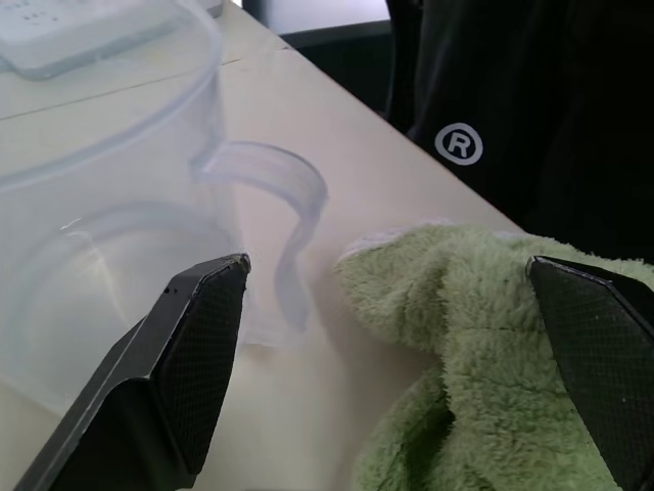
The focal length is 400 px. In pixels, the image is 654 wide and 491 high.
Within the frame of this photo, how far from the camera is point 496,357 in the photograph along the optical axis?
0.093 m

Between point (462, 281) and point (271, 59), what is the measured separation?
28.8cm

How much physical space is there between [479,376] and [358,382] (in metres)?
0.063

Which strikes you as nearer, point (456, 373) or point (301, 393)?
point (456, 373)

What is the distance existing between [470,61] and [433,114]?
0.202 ft

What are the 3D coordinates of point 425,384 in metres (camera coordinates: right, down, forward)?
(0.032, 0.045, 0.127)

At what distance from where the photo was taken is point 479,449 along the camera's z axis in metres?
0.092

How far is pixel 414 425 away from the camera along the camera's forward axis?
0.120m

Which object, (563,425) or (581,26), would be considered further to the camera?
(581,26)

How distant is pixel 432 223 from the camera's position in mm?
147

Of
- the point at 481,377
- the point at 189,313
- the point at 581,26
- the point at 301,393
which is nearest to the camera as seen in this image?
the point at 189,313

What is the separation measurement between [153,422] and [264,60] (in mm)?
321

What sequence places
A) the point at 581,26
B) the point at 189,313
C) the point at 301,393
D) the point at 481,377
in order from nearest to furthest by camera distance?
the point at 189,313 < the point at 481,377 < the point at 301,393 < the point at 581,26

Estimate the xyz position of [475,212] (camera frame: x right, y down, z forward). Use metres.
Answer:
(0.086, -0.017, 0.228)

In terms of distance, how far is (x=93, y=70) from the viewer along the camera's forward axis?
0.929ft

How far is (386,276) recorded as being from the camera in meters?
0.140

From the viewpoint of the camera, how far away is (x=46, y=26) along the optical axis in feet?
0.886

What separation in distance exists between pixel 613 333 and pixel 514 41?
1.007 ft

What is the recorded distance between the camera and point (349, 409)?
14.1 centimetres

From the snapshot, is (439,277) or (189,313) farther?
(439,277)

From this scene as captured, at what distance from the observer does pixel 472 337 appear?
3.84 inches

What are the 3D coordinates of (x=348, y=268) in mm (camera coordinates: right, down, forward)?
(10, 10, 154)

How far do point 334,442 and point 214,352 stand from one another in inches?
3.09
